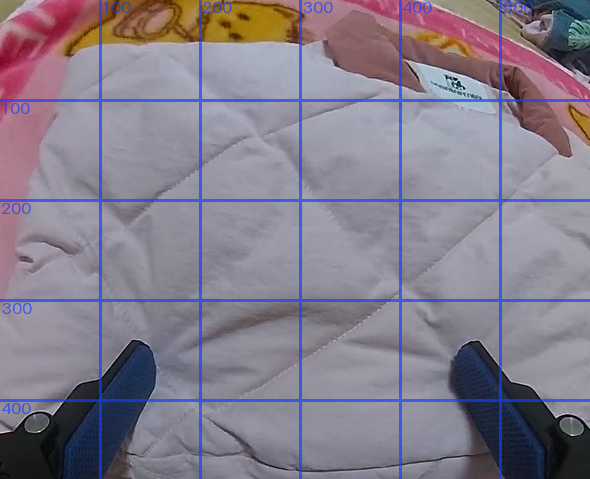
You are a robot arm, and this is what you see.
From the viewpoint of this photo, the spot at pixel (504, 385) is 8.1 cm away.
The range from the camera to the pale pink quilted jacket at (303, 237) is 11.5 cm.
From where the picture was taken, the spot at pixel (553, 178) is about 14.6 cm away.
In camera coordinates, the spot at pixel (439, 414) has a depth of 9.6 cm.
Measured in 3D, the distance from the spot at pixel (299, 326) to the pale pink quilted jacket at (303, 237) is 2.7 cm.
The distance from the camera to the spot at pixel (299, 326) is 10.7 cm.
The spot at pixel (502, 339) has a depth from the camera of 10.7 cm.
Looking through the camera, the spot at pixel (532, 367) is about 10.2 cm away.
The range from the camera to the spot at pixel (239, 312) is 10.6 cm.
